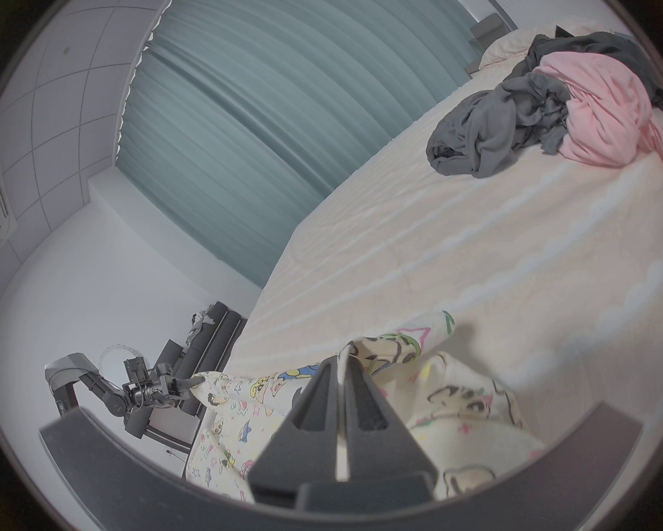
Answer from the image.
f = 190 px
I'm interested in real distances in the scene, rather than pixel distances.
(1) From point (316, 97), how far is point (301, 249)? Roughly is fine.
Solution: 43 inches
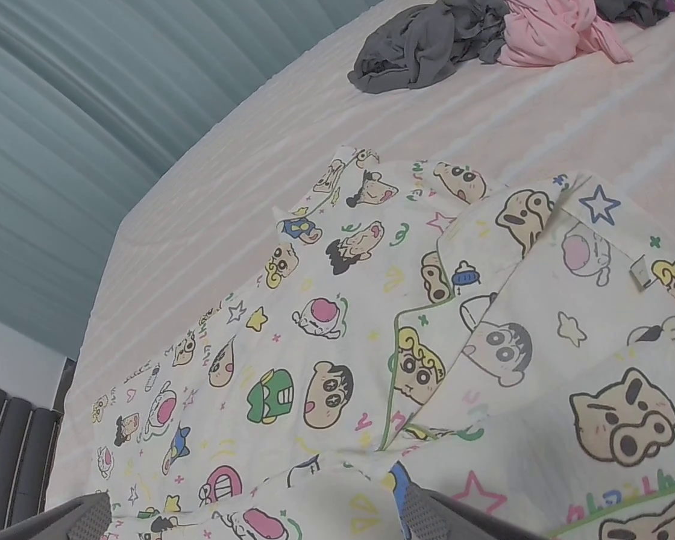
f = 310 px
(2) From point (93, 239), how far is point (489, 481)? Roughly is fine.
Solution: 76 inches
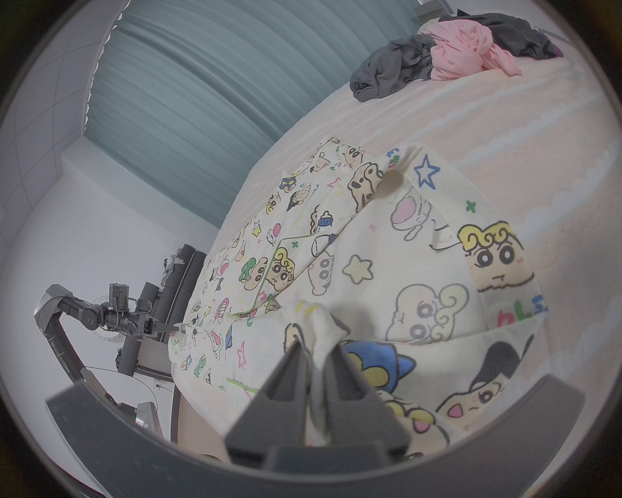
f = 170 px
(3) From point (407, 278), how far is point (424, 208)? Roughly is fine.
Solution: 2 inches
